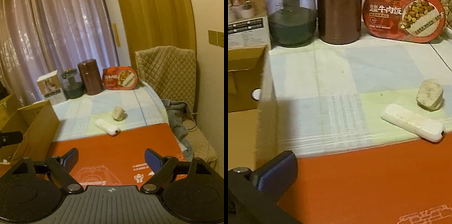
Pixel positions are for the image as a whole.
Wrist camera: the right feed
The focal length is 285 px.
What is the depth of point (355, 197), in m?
0.361
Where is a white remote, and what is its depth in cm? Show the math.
Location: (412, 126)
Edges: (383, 109), (442, 134)
Size in pixels = √((442 − 383)² + (134 − 109)²) = 64 px
Actual size ≈ 11.0 cm
Distance from the camera = focal length × actual size ÷ size in pixels = 285 × 11.0 ÷ 64 = 49.0 cm
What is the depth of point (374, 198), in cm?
36.3
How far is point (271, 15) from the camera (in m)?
0.606
